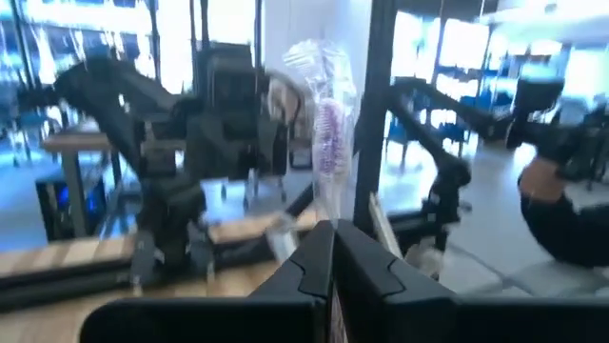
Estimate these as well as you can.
**For this image, determine the depth of the toothbrush at x=326, y=143.**
approx. 0.12 m

**I need the actual distance from the spot at pixel x=456, y=280 to the toothbrush at x=326, y=143, not the on-screen one.**
approx. 2.14 m

**how far away is the spot at pixel x=9, y=158 from the camera in this shot**
approx. 3.37 m

**Say whether the spot at pixel x=132, y=210 is located less than 1.4 m from the camera that shot this. (Y/N)**
N

**What's the depth to the spot at pixel x=439, y=232?**
approx. 0.71 m

**Between the spot at pixel x=83, y=26 and the spot at pixel x=456, y=280, which is further from where the shot was taken?**
the spot at pixel x=83, y=26

